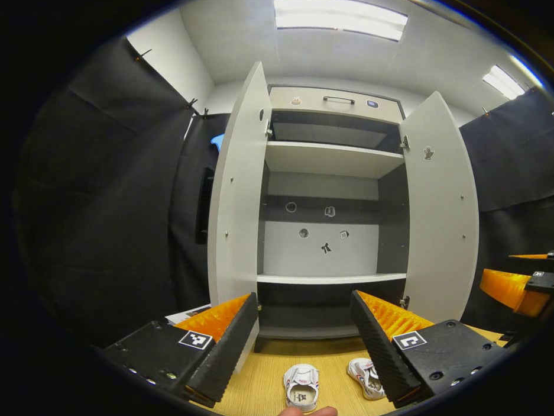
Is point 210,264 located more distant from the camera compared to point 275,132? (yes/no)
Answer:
No
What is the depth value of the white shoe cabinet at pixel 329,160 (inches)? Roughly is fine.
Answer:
24
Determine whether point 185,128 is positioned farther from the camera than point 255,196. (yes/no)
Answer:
Yes
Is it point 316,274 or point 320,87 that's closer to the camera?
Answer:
point 320,87
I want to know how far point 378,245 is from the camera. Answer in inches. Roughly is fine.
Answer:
27
